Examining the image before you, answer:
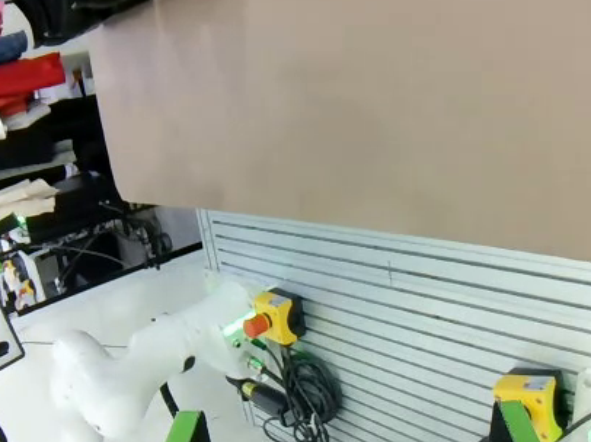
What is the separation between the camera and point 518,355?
0.62 m

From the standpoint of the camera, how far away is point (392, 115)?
1.641 ft

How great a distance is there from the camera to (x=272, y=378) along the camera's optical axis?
1.01 meters

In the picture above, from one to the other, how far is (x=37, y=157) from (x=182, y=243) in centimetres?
116.4

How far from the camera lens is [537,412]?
54.4 centimetres

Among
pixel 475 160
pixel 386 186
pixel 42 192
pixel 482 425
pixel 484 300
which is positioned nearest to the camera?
pixel 475 160

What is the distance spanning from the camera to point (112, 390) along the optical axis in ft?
2.66

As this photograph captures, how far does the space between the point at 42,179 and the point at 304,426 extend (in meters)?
1.52

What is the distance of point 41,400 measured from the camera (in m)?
1.10

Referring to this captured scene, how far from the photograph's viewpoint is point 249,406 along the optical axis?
3.945 feet

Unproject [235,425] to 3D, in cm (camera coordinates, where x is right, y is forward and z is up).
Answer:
(-20.3, 159.9, -65.1)

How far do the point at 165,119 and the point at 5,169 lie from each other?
4.276 feet

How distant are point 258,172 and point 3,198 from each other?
60.48 inches

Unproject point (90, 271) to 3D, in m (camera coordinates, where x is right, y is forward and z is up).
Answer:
(-1.409, 3.434, -0.323)

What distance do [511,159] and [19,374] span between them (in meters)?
1.16

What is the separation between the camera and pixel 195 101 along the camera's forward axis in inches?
29.61

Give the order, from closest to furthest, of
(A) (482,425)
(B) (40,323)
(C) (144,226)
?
(A) (482,425) → (B) (40,323) → (C) (144,226)

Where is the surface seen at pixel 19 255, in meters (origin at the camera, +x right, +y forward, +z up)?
(-1.728, 2.990, -0.182)

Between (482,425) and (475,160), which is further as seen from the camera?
(482,425)

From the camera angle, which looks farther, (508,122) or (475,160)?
(475,160)

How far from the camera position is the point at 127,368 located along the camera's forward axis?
859 millimetres

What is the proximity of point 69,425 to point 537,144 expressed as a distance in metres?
0.83

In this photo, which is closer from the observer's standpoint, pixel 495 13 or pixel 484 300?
pixel 495 13
